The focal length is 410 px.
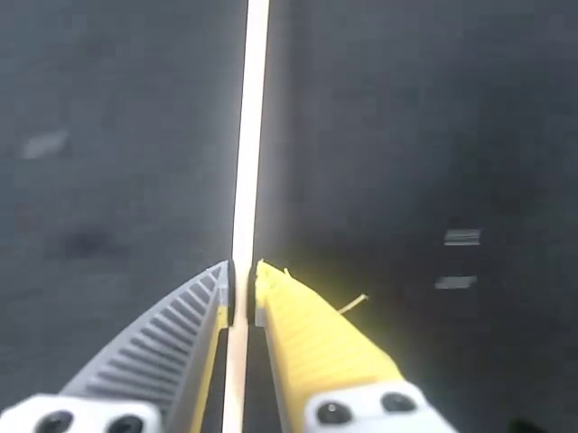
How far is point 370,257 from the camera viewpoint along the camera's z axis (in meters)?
0.164

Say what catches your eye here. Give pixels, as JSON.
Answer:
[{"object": "single chopstick", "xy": [250, 135]}]

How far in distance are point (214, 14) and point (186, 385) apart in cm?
13.5

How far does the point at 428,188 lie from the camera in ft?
0.520

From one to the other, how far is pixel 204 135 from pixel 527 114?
0.124 meters

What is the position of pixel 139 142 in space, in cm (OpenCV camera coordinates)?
(-5.7, -2.8, 16.8)

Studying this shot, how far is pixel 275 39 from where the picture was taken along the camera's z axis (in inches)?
6.00

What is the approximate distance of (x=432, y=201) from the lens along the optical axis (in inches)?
6.29

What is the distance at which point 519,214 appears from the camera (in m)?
0.160

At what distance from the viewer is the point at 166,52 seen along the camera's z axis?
0.530ft

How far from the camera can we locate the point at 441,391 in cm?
17.5

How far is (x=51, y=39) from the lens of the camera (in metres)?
0.163

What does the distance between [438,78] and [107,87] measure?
0.128 meters

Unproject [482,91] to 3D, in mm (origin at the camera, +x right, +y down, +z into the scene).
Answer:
(75, -44, 152)
